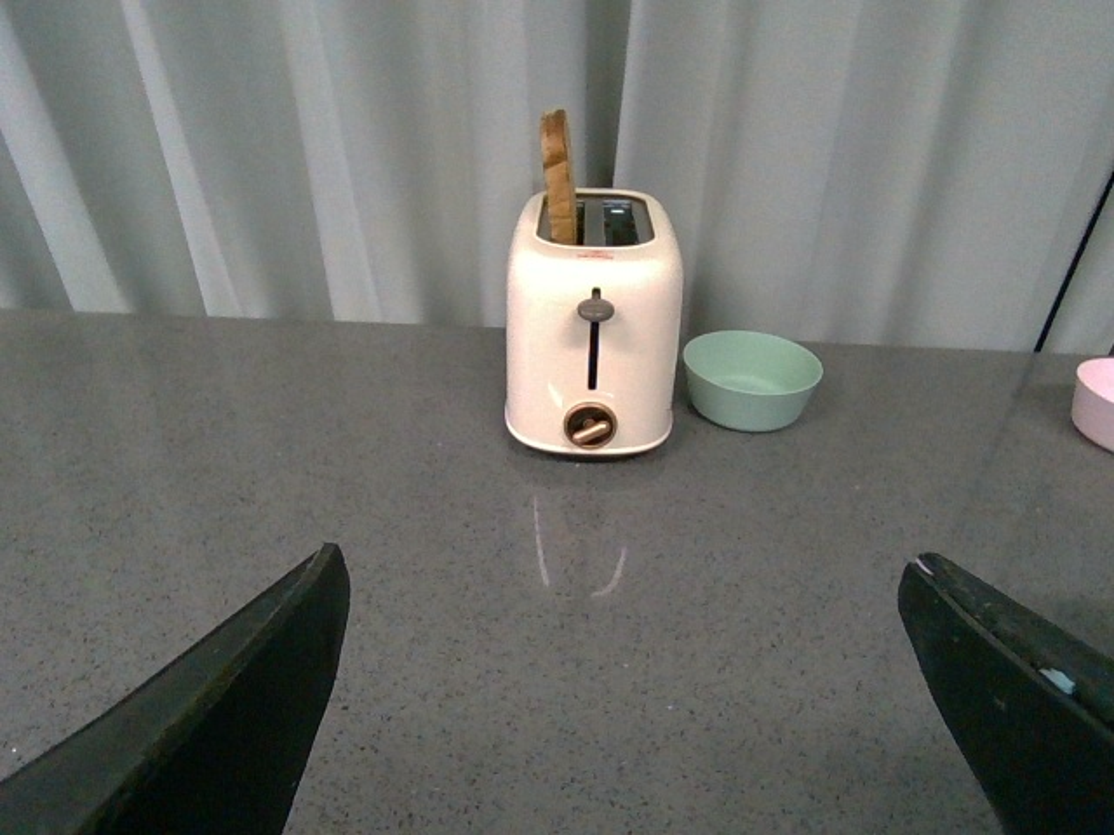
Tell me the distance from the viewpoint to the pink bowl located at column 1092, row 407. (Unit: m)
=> 0.588 metres
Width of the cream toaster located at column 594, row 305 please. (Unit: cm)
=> 12.4 centimetres
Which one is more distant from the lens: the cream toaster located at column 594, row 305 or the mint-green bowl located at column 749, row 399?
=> The mint-green bowl
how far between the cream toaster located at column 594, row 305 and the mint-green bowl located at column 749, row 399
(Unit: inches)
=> 7.1 inches
